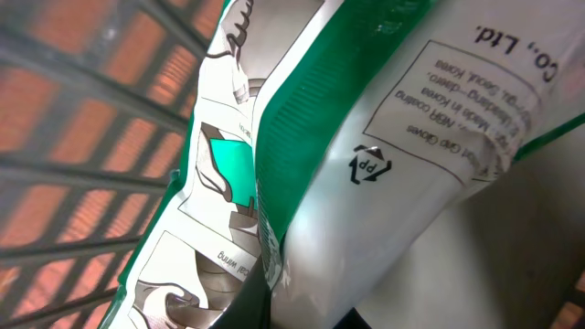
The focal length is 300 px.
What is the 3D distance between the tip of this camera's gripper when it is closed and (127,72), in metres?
0.092

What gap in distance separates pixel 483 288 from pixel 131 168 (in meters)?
0.245

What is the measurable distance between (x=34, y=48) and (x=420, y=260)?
247 millimetres

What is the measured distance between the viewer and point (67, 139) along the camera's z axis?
10.3cm

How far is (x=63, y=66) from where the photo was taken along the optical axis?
9.1 centimetres

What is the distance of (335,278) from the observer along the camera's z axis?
2.77 inches

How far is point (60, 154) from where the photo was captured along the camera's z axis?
0.104 m

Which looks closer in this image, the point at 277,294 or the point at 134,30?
the point at 277,294

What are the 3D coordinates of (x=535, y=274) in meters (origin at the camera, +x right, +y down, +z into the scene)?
(0.172, 0.078, 0.210)

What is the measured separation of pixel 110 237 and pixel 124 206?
0.018 m

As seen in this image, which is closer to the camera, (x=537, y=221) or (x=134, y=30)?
(x=134, y=30)

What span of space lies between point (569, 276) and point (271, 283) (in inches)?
9.45

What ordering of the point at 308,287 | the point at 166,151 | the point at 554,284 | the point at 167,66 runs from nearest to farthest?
1. the point at 308,287
2. the point at 167,66
3. the point at 166,151
4. the point at 554,284

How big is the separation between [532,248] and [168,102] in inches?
10.13

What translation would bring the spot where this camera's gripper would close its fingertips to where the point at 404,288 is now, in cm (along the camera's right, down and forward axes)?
(8.6, 6.1, 13.2)

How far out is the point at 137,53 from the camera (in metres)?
0.109

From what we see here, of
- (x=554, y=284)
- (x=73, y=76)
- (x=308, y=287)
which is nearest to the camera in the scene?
(x=308, y=287)

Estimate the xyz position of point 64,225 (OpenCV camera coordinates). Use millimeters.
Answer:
(-94, 25, 120)

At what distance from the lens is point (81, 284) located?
14.6cm

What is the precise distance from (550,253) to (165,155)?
0.863 ft

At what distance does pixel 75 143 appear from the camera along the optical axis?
0.106 metres

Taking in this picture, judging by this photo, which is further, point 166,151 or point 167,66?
point 166,151

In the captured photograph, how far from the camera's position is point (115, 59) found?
0.338 ft

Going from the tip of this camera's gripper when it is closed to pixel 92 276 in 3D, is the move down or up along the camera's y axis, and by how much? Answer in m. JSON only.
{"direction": "down", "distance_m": 0.023}

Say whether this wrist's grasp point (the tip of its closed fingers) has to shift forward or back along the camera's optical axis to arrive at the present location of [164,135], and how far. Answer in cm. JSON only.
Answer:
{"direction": "forward", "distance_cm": 4.7}

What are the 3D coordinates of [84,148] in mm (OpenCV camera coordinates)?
(-79, -6, 110)

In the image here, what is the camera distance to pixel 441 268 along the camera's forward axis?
0.224 m
